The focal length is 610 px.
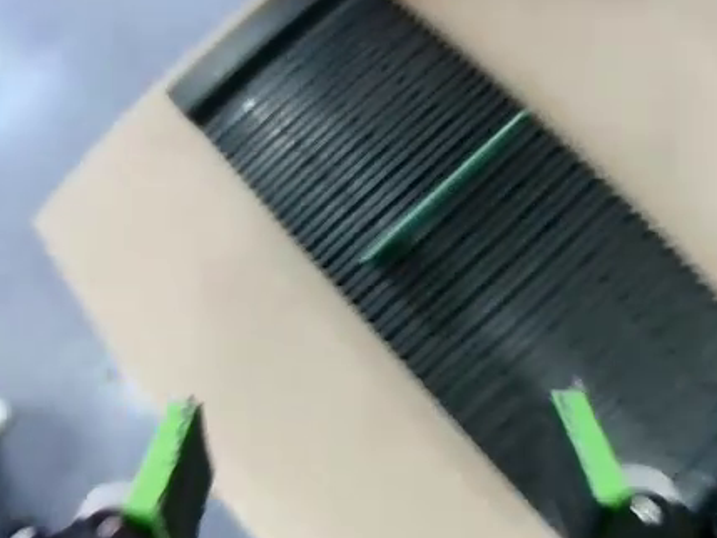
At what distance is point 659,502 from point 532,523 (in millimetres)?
281

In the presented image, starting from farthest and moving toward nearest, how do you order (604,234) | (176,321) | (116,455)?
(116,455), (176,321), (604,234)

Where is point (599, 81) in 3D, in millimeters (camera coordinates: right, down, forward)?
(173, -135, 398)

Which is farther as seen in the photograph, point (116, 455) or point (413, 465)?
point (116, 455)

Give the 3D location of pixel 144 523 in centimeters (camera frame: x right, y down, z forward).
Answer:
(-3.7, 4.5, 9.5)

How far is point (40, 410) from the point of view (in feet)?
5.09

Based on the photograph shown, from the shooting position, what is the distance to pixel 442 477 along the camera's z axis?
1.198 ft

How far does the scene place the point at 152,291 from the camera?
1.478 feet

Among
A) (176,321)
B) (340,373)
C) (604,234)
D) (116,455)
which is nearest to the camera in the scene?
(604,234)

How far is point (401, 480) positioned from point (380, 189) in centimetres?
19.1

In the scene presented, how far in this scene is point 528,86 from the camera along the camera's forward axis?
0.41 m

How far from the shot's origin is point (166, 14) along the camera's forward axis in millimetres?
1647

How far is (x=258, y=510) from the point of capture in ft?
1.33

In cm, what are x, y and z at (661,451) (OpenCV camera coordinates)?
(18.2, 11.3, 32.5)

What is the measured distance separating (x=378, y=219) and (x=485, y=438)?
15.7 centimetres

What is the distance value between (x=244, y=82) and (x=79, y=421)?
1.40m

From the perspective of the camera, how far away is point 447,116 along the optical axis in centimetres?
39.7

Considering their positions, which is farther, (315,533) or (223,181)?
(223,181)

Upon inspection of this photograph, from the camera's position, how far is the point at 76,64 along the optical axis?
5.627 feet

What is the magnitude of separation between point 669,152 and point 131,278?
0.41 metres

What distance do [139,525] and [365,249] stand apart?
0.31 meters

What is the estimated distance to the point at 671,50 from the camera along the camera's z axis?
38.9cm

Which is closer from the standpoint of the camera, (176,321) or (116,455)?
(176,321)
